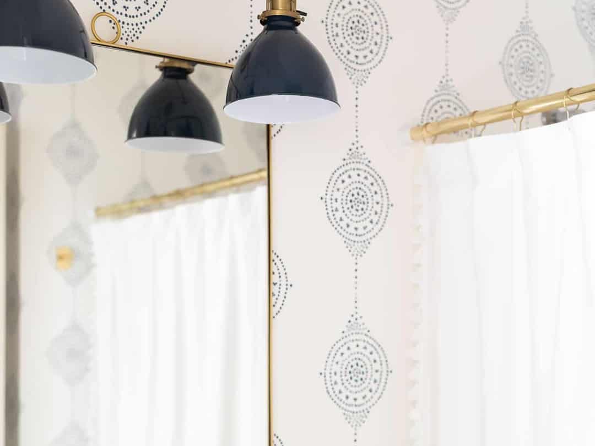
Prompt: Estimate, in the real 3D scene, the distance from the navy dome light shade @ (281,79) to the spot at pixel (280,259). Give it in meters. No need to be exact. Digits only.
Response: 0.4

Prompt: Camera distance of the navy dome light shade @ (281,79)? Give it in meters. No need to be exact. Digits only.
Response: 1.8

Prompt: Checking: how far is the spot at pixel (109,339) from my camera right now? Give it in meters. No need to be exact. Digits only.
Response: 2.0

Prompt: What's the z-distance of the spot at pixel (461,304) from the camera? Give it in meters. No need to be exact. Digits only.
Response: 2.2

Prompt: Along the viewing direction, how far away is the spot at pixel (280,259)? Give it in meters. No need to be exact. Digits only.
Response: 2.1

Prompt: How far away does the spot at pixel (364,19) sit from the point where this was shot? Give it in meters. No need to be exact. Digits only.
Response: 2.2

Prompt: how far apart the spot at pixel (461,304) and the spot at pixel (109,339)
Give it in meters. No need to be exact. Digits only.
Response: 0.6

